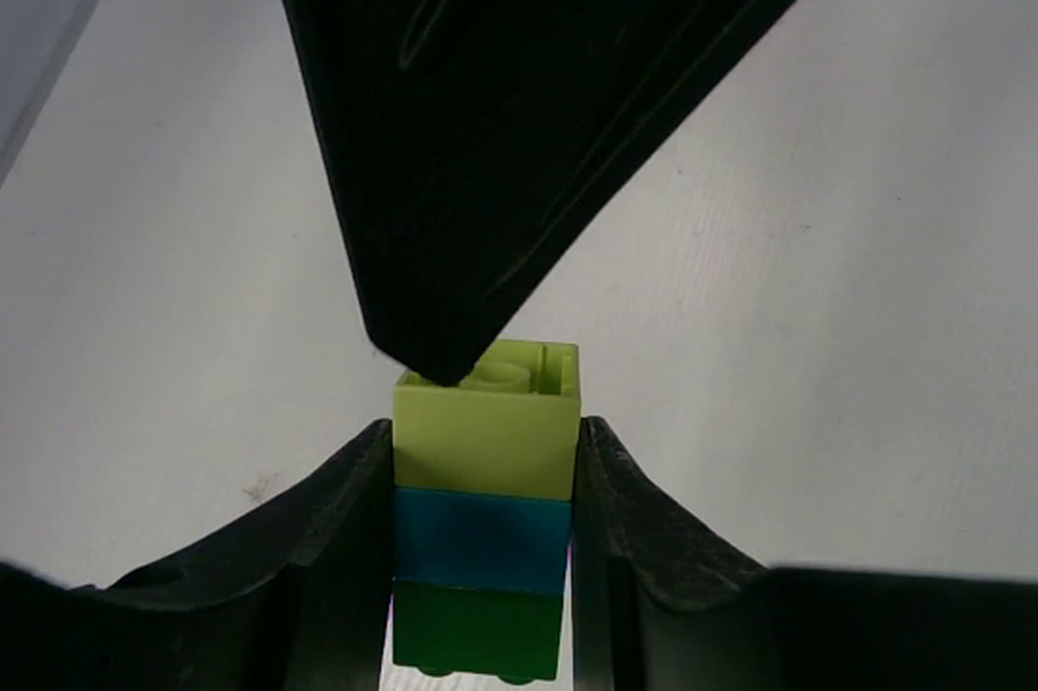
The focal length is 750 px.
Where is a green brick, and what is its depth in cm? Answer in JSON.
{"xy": [503, 634], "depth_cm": 13.5}
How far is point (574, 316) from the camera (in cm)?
37.1
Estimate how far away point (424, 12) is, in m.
0.067
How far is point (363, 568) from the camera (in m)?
0.106
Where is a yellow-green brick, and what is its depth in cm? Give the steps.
Pixel: (500, 431)
Endpoints: (393, 409), (578, 423)
Apparent span = √((578 - 393)² + (423 - 409)²) = 186 px
Actual span ≈ 3.1 cm
Distance from the camera = focal length × actual span / apparent span = 750 × 3.1 / 186 = 12.5 cm
